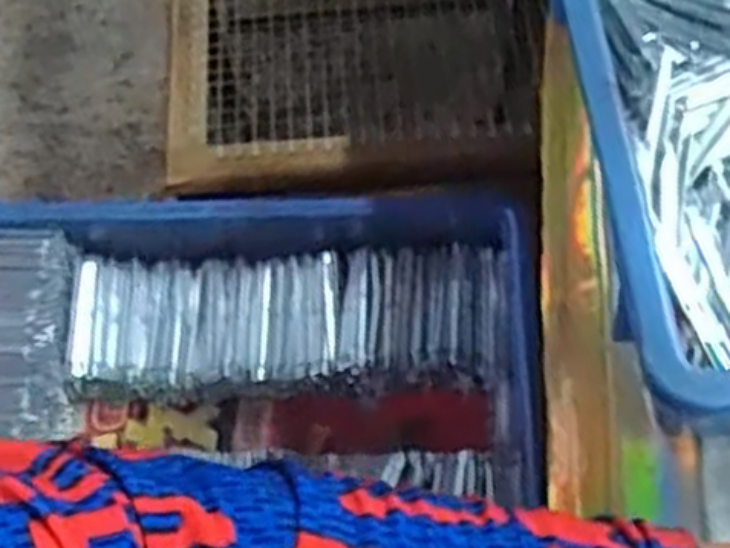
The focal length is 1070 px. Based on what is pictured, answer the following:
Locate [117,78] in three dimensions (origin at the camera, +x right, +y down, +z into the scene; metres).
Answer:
(-0.291, -0.228, 1.255)

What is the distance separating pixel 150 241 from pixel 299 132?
0.142 m

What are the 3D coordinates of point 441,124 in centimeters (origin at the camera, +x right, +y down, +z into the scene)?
(5.8, -11.3, 81.2)

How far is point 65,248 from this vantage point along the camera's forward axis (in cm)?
75.2

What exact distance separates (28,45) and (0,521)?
3.771 ft

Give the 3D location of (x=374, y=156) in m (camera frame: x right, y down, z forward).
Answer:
(0.007, -0.087, 0.798)

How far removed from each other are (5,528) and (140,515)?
0.041 meters

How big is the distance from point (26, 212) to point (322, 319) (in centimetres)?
22.1

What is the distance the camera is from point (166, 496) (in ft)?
0.915

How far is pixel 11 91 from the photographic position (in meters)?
1.247

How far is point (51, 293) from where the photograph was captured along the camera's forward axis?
72.3 centimetres

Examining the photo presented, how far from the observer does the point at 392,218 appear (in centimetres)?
74.4

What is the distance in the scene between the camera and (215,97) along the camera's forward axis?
0.831 m

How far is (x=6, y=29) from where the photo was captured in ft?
4.256

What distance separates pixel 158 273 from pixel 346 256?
136 millimetres

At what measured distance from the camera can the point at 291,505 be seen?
11.50 inches

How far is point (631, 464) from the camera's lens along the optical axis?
45.8 cm

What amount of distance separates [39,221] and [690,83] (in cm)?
46.2
